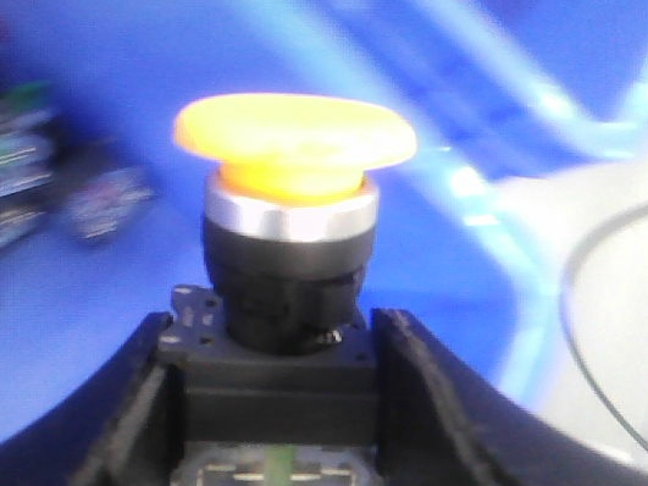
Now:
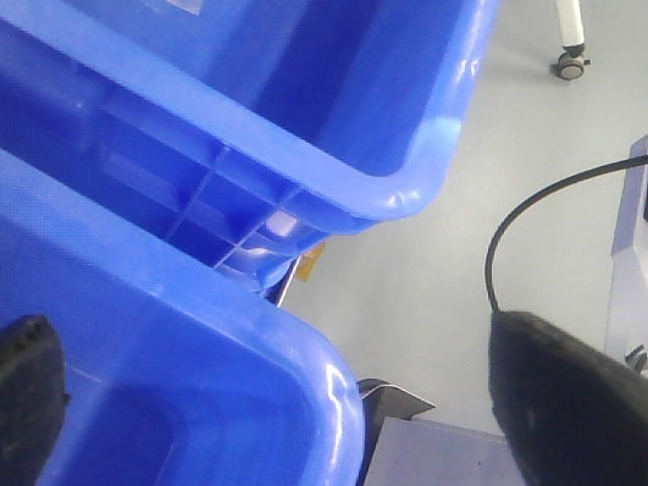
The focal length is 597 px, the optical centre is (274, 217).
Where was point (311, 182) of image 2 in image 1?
[538, 109]
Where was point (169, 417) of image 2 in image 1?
hidden
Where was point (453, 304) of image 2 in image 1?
hidden
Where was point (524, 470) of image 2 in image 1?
on the gripper
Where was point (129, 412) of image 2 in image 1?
hidden
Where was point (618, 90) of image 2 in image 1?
out of view
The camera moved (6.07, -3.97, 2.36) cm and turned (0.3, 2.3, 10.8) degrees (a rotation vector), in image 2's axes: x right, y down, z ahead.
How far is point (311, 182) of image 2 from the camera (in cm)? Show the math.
Match in image 1: (538, 109)
Lens distortion: small
With the camera's turn undone = (538, 109) rotated by (-0.3, -2.3, -10.8) degrees = (486, 69)
Parallax in x = 486 - 311 = 175 px
Pixels from centre = 486 - 274 = 212 px
Depth = (focal length · move right - pixels from centre · move ahead) / parallax = (597 · 6.07 - 212 · 2.36) / 175 = (3623.79 - 500.32) / 175 = 3123.47 / 175 = 17.8 cm
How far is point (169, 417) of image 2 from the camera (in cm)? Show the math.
Match in image 1: hidden, so can't triangulate
Estimated depth ≈ 28.5 cm
